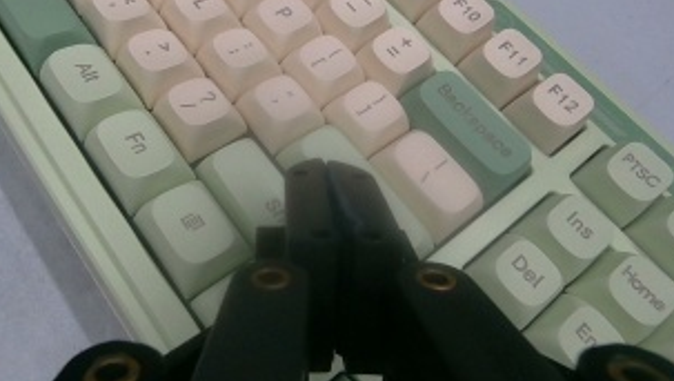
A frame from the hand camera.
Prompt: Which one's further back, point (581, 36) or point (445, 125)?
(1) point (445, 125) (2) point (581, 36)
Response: 2

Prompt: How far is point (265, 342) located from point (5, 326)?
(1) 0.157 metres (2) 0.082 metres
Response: 2

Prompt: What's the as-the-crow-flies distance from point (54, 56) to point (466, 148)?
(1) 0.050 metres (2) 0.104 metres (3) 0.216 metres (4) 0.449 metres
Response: 2

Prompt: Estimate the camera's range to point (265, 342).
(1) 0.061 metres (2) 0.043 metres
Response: 1

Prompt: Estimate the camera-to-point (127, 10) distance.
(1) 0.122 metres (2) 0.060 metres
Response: 1

